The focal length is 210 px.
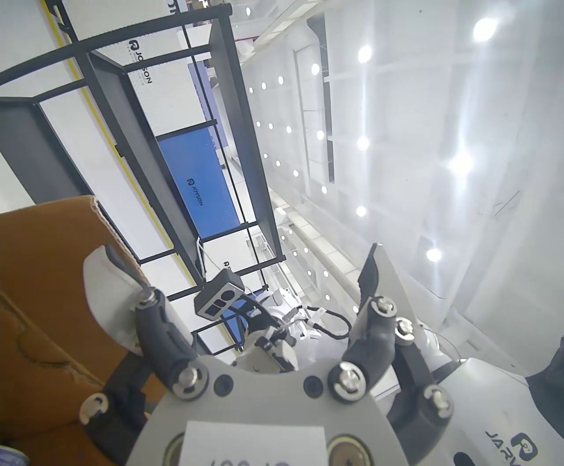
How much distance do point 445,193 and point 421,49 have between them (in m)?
2.355

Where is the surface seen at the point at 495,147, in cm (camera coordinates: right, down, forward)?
(330.6, -131.2, 282.0)

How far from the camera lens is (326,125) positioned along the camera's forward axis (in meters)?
4.745

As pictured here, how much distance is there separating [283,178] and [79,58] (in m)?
6.459

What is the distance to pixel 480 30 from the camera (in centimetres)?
238.8

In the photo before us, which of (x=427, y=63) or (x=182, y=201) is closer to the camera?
(x=182, y=201)

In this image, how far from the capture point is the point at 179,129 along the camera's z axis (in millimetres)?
2367

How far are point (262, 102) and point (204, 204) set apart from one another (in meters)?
4.540

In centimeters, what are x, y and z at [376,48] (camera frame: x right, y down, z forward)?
(184.0, -322.6, 340.0)

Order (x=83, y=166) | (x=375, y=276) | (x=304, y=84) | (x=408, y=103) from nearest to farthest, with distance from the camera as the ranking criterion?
1. (x=375, y=276)
2. (x=83, y=166)
3. (x=408, y=103)
4. (x=304, y=84)

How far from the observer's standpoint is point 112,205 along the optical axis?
7.506 ft

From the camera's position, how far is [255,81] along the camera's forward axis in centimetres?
572.4

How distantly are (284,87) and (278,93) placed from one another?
0.293 metres

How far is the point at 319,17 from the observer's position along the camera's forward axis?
381.6 centimetres

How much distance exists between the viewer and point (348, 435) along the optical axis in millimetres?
46

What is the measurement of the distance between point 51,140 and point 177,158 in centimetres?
189.2

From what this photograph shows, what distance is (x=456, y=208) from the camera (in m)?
3.619

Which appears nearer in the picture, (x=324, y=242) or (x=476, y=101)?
(x=476, y=101)

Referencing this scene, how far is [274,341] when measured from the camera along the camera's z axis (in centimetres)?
25.7

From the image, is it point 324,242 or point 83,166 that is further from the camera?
point 324,242

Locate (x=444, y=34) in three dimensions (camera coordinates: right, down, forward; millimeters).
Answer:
(2550, -2942, 2703)

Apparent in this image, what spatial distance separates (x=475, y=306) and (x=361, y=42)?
17.155ft

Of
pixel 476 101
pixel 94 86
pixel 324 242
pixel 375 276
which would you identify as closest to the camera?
pixel 375 276
